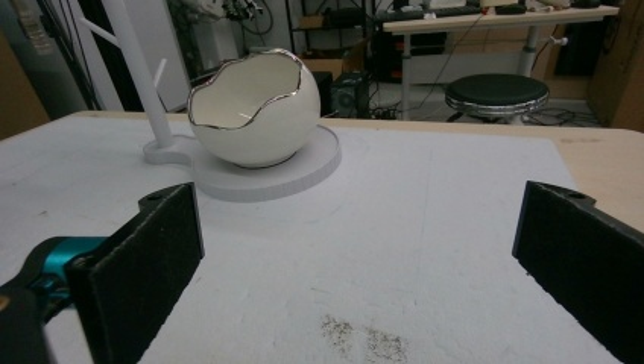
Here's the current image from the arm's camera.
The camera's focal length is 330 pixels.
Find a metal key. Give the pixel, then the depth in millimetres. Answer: Not visible.
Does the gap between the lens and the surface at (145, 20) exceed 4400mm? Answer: No.
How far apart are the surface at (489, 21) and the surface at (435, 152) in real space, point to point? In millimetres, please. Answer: Around 1085mm.
